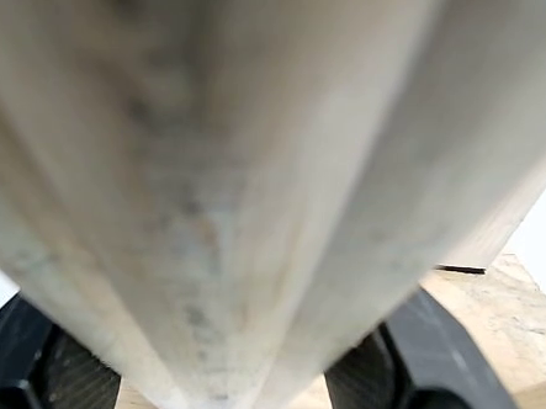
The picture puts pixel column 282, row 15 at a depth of 0.032 m.
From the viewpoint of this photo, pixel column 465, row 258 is 0.217 m away.
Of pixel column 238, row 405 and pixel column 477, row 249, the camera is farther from pixel column 477, row 249.
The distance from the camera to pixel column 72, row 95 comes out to 0.033 m.
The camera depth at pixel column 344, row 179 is 0.043 m.
